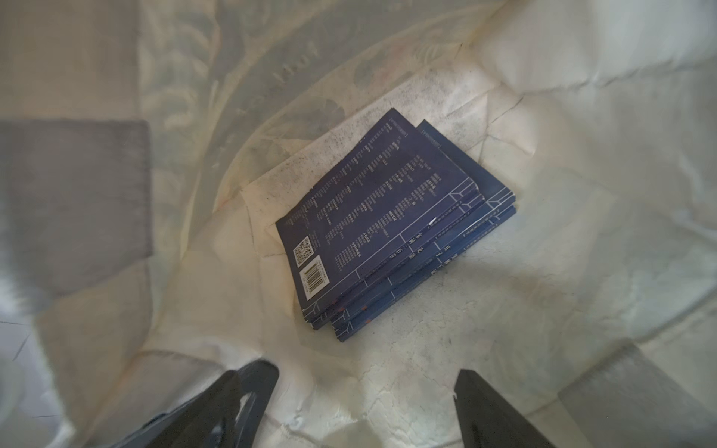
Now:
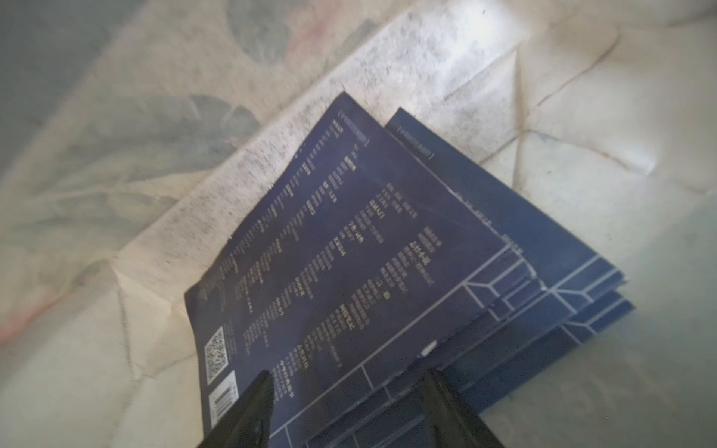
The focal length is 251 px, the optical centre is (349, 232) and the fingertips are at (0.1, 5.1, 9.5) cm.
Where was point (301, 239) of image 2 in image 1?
[364, 184]
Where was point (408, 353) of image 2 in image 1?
[422, 225]
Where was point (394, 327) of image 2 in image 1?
[416, 216]
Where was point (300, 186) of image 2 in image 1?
[363, 158]
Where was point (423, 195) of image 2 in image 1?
[434, 159]
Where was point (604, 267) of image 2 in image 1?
[507, 191]
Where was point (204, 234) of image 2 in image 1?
[293, 182]
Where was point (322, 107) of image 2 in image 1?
[377, 113]
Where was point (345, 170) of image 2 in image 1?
[392, 149]
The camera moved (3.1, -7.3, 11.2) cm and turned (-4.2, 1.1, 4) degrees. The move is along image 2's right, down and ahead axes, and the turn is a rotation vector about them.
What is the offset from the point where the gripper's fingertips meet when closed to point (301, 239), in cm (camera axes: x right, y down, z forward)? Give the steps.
Same point in image 1: (364, 184)
Lens distortion: small
With the camera's turn undone = (364, 184) rotated by (4.2, -1.1, -4) degrees = (355, 164)
Disparity in y = 164 - 239 = -75 px
Pixels from centre = 164 - 232 = -68 px
Depth = (focal length · move down - pixels from centre · move ahead) / disparity = (251 · (-7.3) - (-68) · 11.2) / (-75) = (-1832.3 - (-761.6)) / (-75) = -1070.7 / (-75) = 14.3 cm
Right of the camera = (x - centre x) · depth / focal length = (301 - 349) · 14.3 / 251 = -2.7 cm
Down from the camera = (y - centre y) · depth / focal length = (239 - 232) · 14.3 / 251 = 0.4 cm
From the fingertips = (right, down, depth) - fingertips = (-2.7, 0.4, 14.3) - (0.1, 5.1, 9.5) = (-2.8, -4.7, 4.8) cm
Between the fingers? no
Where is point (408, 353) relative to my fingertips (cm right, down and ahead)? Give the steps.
Same point in image 1: (422, 225)
Lens distortion: small
With the camera's turn undone = (422, 225) rotated by (4.2, -1.1, -4) degrees = (416, 202)
Disparity in y = 202 - 353 = -151 px
Pixels from centre = 202 - 232 = -30 px
Depth = (focal length · move down - pixels from centre · move ahead) / disparity = (251 · (-7.3) - (-30) · 11.2) / (-151) = (-1832.3 - (-336)) / (-151) = -1496.3 / (-151) = 9.9 cm
Right of the camera ≈ 2.3 cm
Down from the camera ≈ 4.4 cm
From the fingertips = (right, down, depth) - fingertips = (2.3, 4.4, 9.9) - (0.1, 5.1, 9.5) = (2.2, -0.7, 0.4) cm
Between the fingers? maybe
